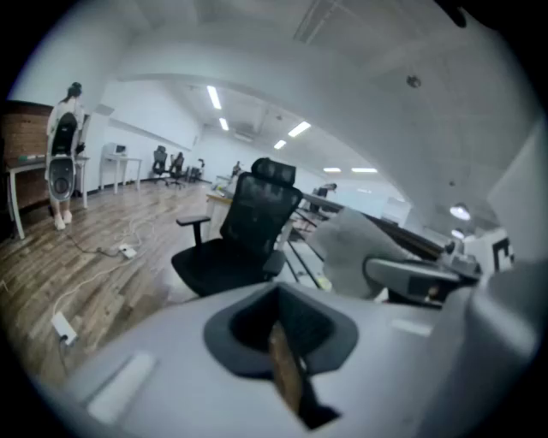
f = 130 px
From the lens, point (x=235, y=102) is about 3.14 m away.
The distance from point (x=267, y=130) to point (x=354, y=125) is 4.19 m.
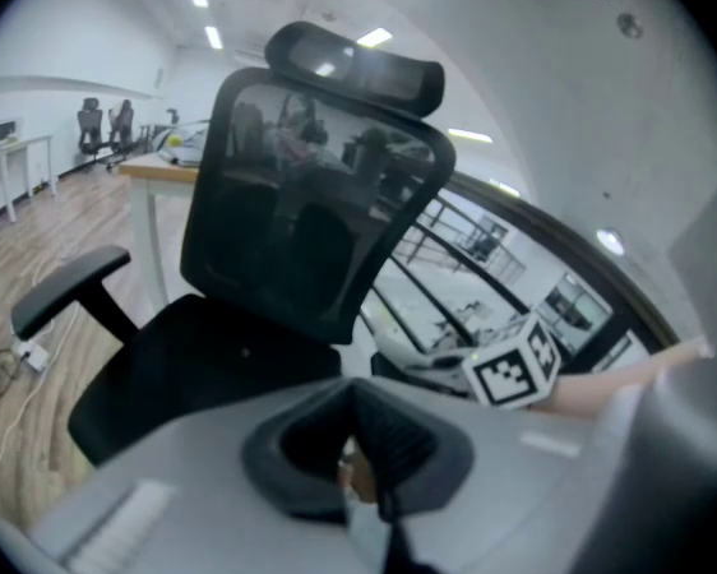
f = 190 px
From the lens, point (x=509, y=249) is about 3.78 m away.
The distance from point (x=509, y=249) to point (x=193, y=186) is 5.25 m.
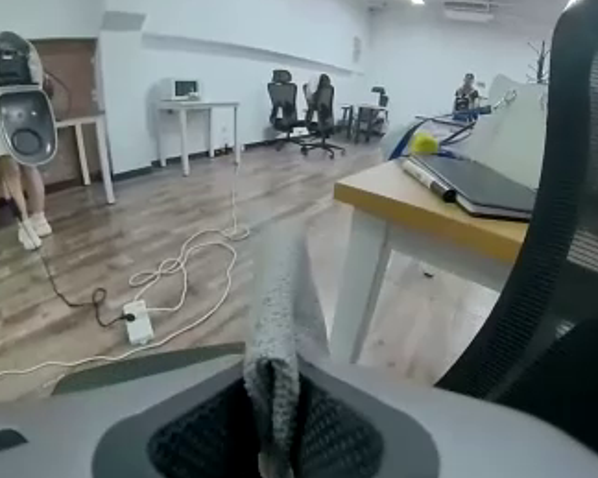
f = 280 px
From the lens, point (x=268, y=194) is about 2.38 m away.
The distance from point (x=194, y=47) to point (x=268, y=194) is 1.97 m.
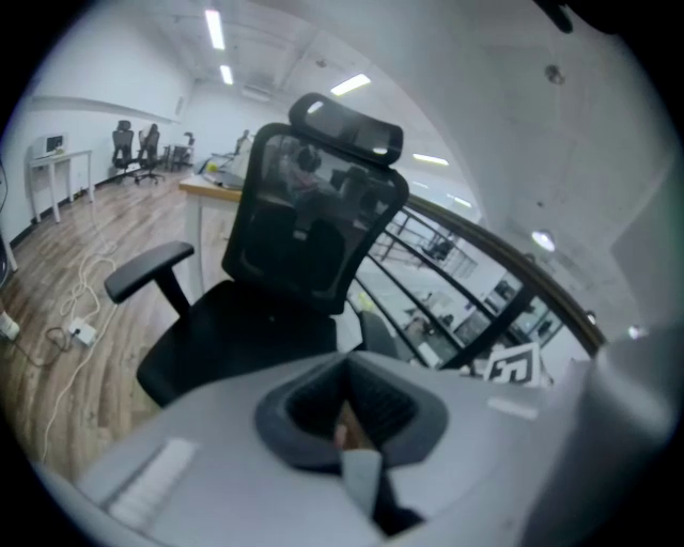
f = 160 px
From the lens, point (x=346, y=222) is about 0.48 m away.
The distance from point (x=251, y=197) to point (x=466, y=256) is 5.14 m.
